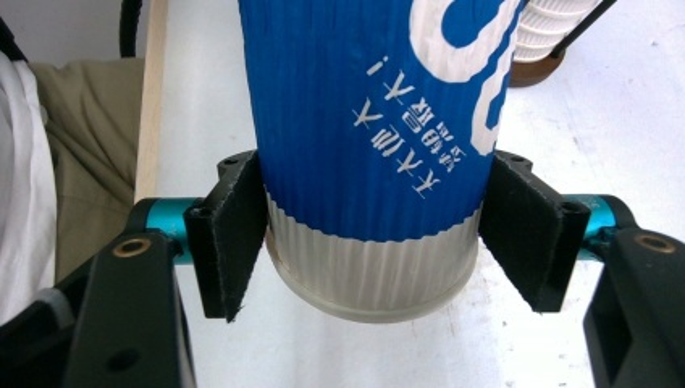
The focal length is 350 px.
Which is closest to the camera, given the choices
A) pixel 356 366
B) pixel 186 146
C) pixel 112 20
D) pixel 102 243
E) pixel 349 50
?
pixel 349 50

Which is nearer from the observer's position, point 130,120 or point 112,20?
point 130,120

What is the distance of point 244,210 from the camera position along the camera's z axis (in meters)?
0.093

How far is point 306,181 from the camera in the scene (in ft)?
0.270

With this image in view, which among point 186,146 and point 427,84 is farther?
point 186,146

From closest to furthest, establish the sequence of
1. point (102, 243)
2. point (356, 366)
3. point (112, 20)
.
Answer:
point (356, 366)
point (102, 243)
point (112, 20)

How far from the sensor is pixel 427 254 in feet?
0.298

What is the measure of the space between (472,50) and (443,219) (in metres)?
0.039

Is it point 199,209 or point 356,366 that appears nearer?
point 199,209

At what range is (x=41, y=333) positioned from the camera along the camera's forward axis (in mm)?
64

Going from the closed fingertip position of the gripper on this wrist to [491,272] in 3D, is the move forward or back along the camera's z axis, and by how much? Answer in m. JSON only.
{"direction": "forward", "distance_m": 0.108}

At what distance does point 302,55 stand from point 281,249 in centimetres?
5.7

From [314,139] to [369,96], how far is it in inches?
0.60

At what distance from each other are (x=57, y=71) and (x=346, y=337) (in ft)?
1.158

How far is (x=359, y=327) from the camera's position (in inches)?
7.80

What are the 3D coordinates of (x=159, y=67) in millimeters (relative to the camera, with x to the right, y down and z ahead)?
(-124, -86, 236)

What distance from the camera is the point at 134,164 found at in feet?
1.044

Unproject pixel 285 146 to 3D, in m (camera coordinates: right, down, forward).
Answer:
(-0.013, -0.011, 0.081)

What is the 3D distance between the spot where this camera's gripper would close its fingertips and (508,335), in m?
0.152

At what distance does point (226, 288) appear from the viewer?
0.082 meters

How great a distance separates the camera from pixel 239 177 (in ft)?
0.302

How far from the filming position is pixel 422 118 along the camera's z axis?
7.1cm

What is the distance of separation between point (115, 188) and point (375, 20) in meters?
0.322

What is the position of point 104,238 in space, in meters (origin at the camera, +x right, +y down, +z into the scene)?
(-0.190, 0.035, 0.279)

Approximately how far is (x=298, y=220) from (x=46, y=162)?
28.1 cm

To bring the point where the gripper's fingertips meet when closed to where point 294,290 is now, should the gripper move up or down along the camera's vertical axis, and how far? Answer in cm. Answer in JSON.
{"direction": "down", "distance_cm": 2.0}

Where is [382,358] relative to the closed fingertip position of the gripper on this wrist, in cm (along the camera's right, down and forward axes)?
(1.3, 8.3, 8.2)
